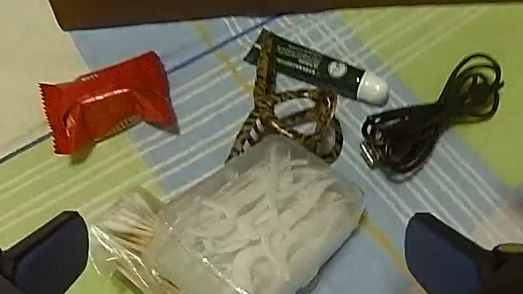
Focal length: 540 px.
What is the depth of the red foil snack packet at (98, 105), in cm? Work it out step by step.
Real size ≈ 6.8 cm
Endpoints: (47, 120), (168, 86)
Apparent size = √((168 − 47)² + (120 − 86)²) = 126 px
Distance = focal length × real size ÷ apparent size = 540 × 6.8 ÷ 126 = 29.1 cm
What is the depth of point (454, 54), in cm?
31.4
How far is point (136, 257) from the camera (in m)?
0.21
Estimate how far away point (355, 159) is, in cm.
27.3
